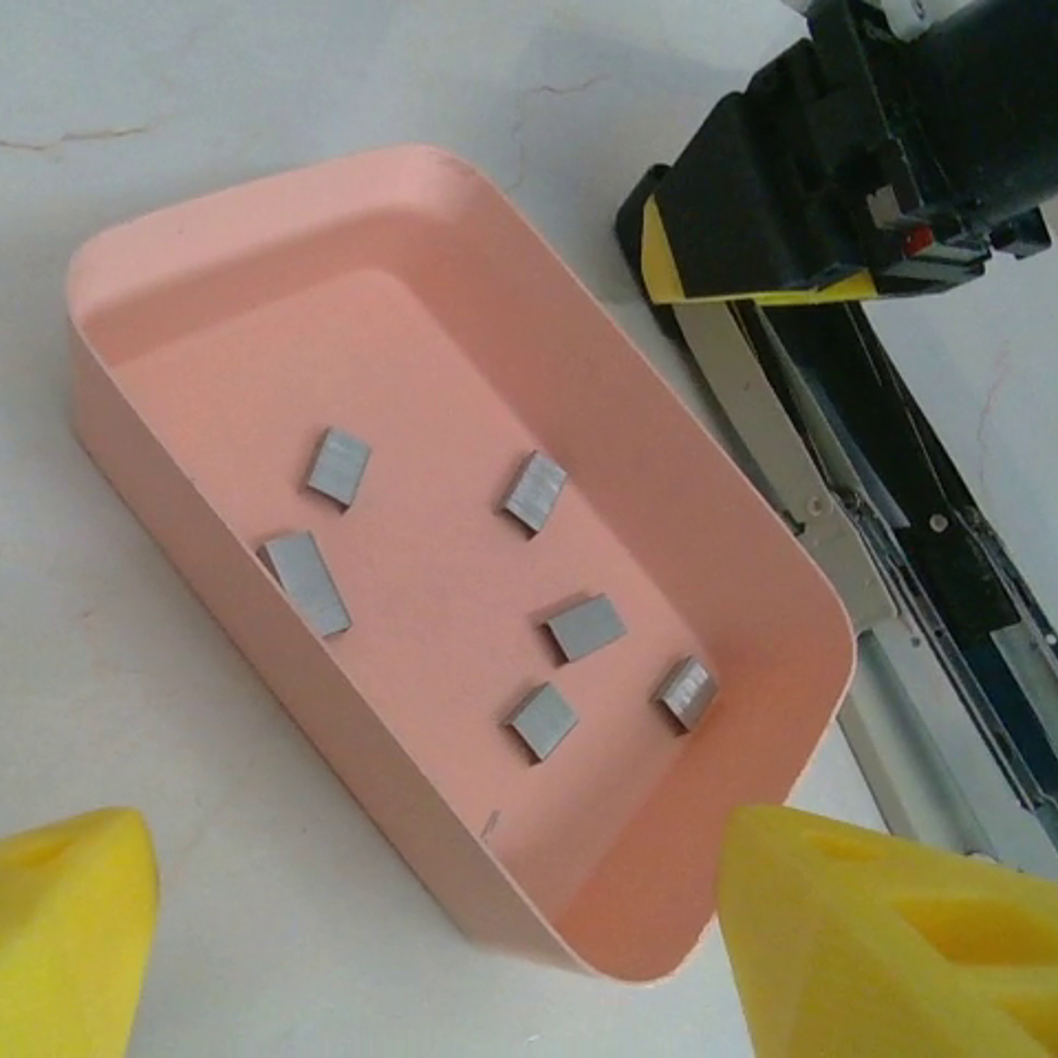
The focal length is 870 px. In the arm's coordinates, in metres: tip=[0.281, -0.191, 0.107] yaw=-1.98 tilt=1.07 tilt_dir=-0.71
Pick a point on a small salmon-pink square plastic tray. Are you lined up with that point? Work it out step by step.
Small salmon-pink square plastic tray: pixel (373, 296)
Spot straight below the gripper: (208, 937)
Offset right in the picture: about 0.026 m
Offset up in the picture: about 0.172 m
Picture right, in the arm's axes = (cos(yaw), sin(yaw)) = (cos(-1.98), sin(-1.98)) = (-0.398, -0.917)
Picture up, in the arm's axes = (-sin(yaw), cos(yaw)) = (0.917, -0.398)
Move = offset right * picture right + offset up * picture up = 0.026 * (-0.398, -0.917) + 0.172 * (0.917, -0.398) = (0.147, -0.092) m
Target = tip + move = (0.281, -0.191) + (0.147, -0.092) = (0.428, -0.283) m
Distance to move = sqrt(0.147^2 + (-0.092)^2) = 0.173 m
Lined up (within 0.02 m)? 0.173 >= 0.02, so no
